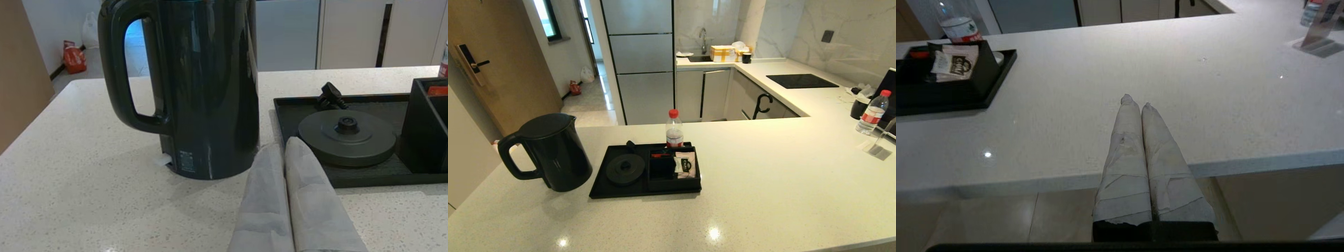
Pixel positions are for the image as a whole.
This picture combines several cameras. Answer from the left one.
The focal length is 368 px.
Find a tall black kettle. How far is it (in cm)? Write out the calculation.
Pixel: (195, 75)
Edges: (105, 79), (256, 75)
Apparent span = √((256 - 105)² + (79 - 75)²) = 151 px
True span ≈ 17.3 cm
Distance from the camera = focal length · true span / apparent span = 368 · 17.3 / 151 = 42.2 cm
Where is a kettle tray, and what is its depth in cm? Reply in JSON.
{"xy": [383, 176], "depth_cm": 45.7}
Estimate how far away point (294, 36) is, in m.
1.854
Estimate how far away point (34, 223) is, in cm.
42.4
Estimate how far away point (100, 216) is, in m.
0.431
